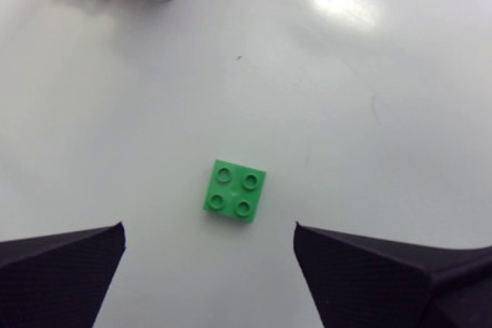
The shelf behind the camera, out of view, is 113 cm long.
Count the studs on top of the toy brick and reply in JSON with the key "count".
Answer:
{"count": 4}
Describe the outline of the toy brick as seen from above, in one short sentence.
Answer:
The brick looks roughly square from above.
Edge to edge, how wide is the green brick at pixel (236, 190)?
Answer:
Roughly 3 centimeters.
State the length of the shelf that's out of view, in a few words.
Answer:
113 cm
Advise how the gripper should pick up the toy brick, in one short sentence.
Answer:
Line the jaws up with two opposite sides of the brick and close them gently.
